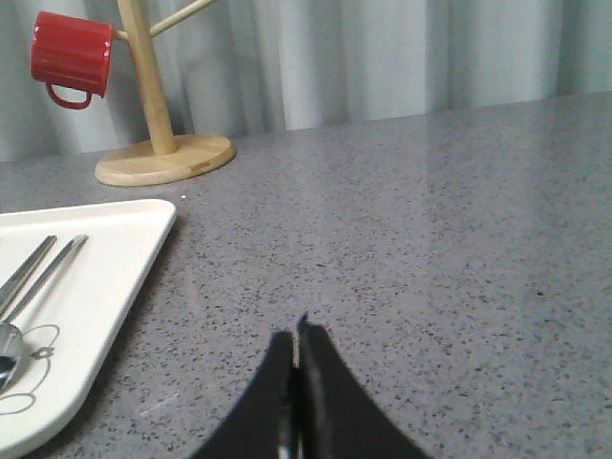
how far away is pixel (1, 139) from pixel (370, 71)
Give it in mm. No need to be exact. It comes to 465 mm.
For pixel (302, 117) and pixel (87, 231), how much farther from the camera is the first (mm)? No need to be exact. Looks like 228 mm.
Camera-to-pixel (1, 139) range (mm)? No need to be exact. Estimated at 656 mm.
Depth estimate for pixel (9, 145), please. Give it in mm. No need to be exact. 663 mm from the camera.
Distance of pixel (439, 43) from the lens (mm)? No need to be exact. About 623 mm.
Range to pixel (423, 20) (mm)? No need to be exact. 608 mm, roughly.
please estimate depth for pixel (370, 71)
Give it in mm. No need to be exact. I'd estimate 637 mm.
